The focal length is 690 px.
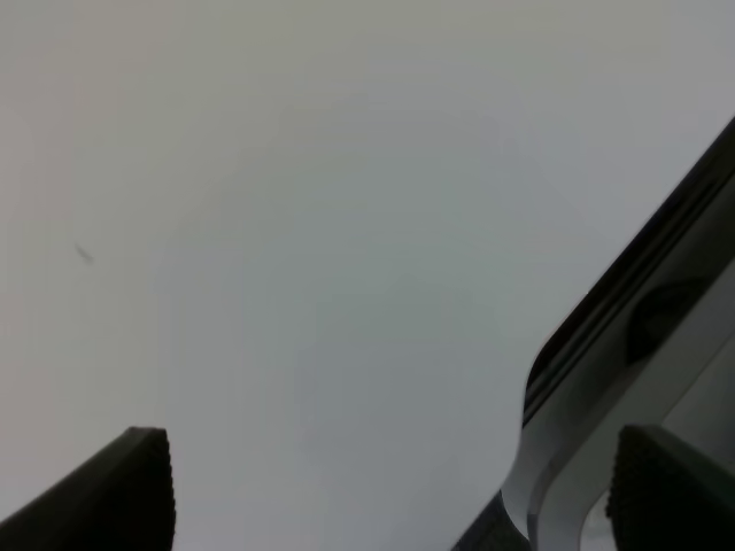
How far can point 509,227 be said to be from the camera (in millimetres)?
337

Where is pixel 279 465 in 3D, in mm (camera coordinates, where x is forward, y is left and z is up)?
(328, 44, -87)

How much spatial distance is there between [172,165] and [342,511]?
0.183 metres

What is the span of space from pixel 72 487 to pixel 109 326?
0.248 metres

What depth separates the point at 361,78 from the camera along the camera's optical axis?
34.0cm

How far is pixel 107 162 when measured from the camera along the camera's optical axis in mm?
335

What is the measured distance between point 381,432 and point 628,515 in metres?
0.220

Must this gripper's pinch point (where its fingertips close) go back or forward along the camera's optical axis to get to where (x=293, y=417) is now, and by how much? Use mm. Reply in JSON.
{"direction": "forward", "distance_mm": 205}

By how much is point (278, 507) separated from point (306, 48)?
0.721ft

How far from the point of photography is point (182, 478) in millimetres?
327

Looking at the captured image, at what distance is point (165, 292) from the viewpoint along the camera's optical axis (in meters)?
0.332

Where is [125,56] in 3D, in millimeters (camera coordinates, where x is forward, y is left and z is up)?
(339, 120, 107)

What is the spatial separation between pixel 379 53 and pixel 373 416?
17.5 centimetres

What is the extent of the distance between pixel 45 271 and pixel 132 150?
7.0 centimetres

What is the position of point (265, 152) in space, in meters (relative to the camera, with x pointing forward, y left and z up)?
(0.338, 0.052, 0.062)

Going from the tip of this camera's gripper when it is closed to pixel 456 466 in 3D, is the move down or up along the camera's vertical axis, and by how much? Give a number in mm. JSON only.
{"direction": "down", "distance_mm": 58}

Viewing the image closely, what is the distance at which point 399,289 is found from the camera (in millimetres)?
334

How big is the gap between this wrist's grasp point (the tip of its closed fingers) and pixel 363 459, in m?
0.212

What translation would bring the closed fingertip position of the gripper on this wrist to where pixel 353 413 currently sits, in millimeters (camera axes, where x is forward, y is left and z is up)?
(206, 13, -34)

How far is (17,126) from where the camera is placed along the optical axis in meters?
0.336

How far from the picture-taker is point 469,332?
0.333 metres

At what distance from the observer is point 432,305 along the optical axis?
13.13 inches
